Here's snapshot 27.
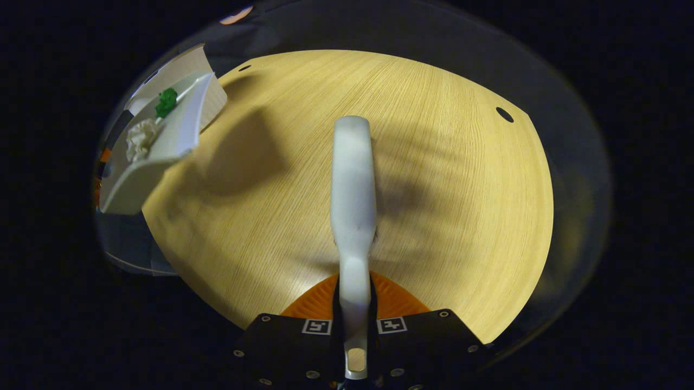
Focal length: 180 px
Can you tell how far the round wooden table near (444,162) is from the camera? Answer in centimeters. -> I'd estimate 17 centimetres.
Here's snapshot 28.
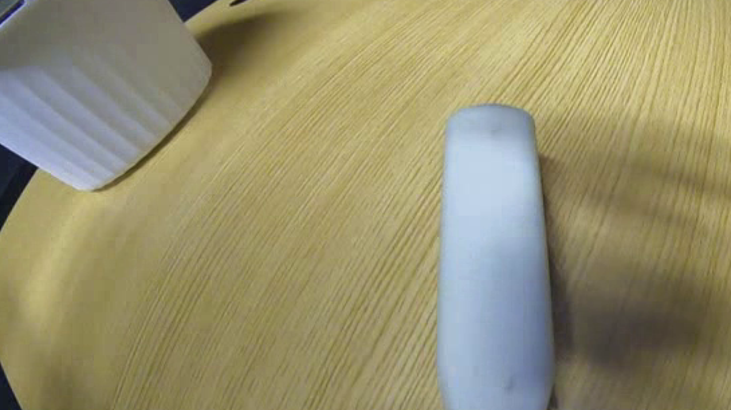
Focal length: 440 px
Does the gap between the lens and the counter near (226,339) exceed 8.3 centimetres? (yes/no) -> Yes
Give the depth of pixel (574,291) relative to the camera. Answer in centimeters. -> It's roughly 16 centimetres from the lens.
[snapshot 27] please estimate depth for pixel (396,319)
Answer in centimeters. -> Estimated at 7 centimetres.
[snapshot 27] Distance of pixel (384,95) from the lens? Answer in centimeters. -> Looks like 21 centimetres.
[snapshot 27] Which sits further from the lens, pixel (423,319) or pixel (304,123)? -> Pixel (304,123) is deeper.
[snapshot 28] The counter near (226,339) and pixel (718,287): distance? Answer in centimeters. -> They're about 23 centimetres apart.
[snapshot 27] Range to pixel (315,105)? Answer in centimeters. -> Somewhere near 21 centimetres.
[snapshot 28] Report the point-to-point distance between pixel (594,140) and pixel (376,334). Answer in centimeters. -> I'd say 15 centimetres.
